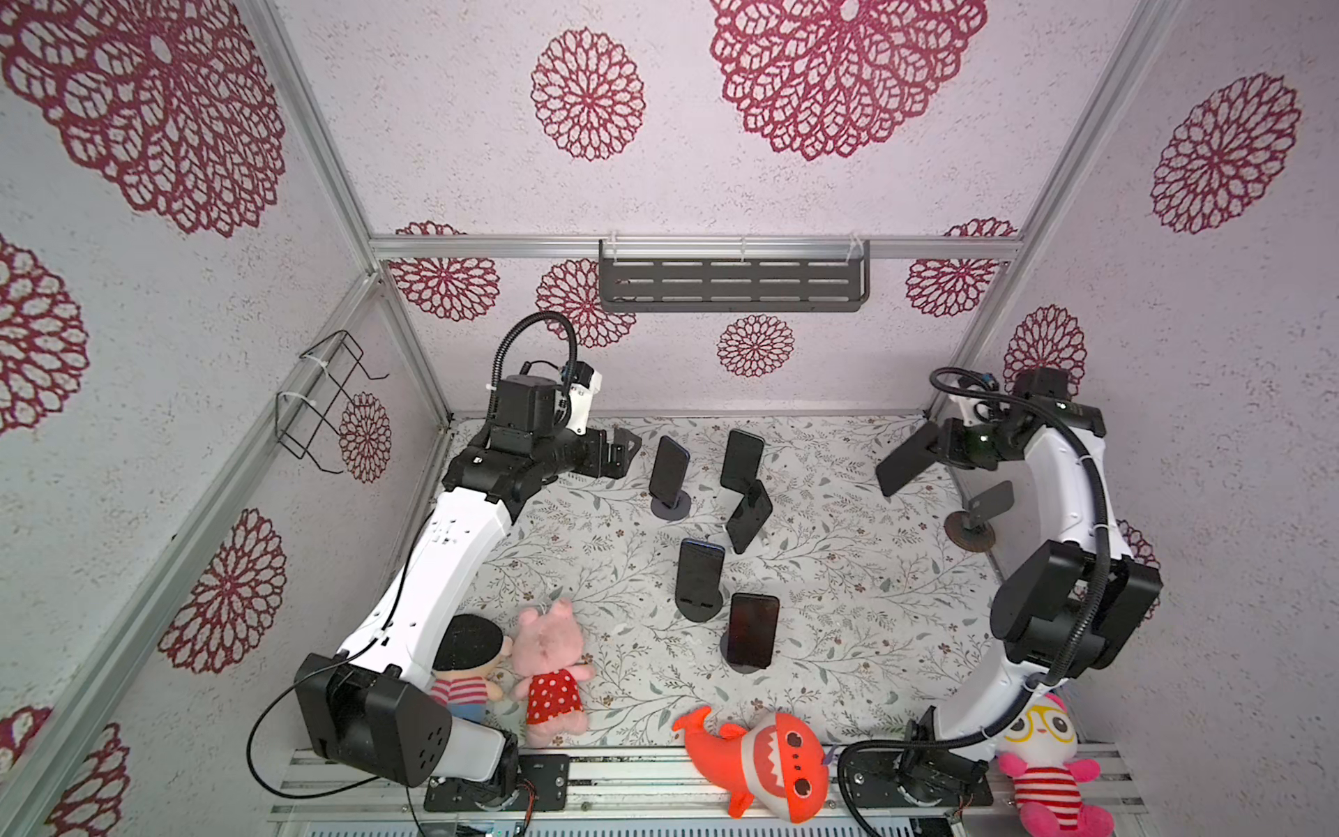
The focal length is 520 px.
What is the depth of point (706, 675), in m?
0.858
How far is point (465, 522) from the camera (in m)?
0.491
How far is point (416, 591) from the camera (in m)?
0.448
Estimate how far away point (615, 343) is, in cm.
113.1
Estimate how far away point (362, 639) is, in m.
0.427
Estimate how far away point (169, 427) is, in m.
0.581
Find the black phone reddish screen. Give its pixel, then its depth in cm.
(753, 623), 79.0 cm
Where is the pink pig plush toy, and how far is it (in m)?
(548, 639), 0.817 m
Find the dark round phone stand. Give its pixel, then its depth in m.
(745, 669), 0.846 m
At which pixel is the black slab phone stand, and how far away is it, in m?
(696, 598), 0.889 m
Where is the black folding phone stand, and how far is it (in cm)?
(743, 524), 110.4 cm
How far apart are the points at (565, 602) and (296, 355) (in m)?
0.563
